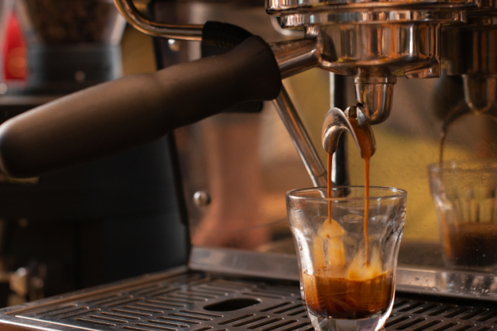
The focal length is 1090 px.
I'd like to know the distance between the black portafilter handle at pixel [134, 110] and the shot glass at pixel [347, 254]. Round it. 13 cm
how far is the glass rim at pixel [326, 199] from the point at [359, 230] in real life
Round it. 2 cm
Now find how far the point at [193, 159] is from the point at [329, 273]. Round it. 20 cm
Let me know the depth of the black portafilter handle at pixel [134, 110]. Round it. 47 cm
